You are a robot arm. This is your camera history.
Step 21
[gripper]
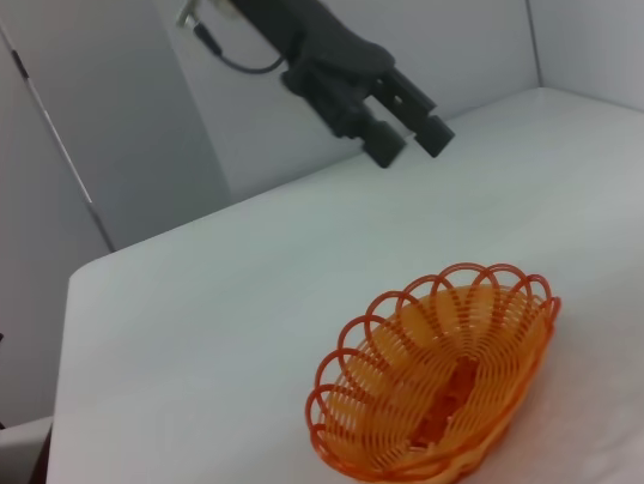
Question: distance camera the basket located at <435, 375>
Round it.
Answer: 44 cm

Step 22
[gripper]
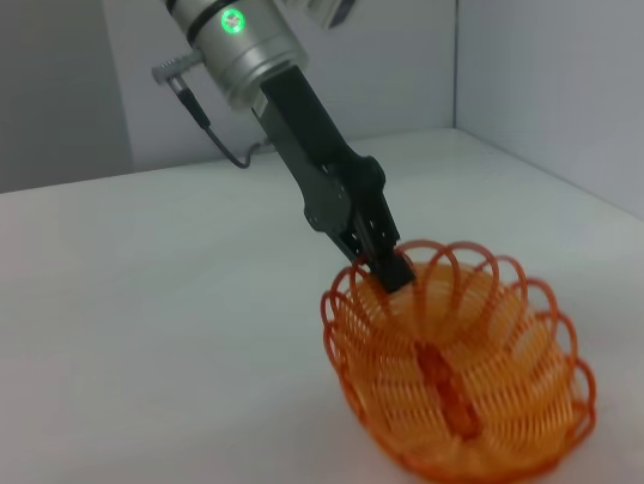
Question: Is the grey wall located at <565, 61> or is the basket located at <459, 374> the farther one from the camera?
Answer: the grey wall

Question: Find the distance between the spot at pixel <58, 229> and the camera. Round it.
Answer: 68 cm

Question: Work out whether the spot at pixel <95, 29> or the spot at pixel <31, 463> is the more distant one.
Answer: the spot at pixel <95, 29>

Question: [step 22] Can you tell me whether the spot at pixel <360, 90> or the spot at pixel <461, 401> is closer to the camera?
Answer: the spot at pixel <461, 401>

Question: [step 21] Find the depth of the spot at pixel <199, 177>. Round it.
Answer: 112 cm

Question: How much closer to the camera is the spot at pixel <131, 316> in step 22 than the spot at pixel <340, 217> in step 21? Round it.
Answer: 19 cm

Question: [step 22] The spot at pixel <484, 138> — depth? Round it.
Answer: 84 cm

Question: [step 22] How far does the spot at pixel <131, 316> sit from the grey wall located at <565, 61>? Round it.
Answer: 45 cm

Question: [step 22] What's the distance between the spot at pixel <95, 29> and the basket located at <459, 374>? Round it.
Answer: 82 cm

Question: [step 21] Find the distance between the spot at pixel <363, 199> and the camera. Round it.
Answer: 73 cm

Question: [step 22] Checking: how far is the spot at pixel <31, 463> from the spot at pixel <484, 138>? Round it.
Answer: 62 cm

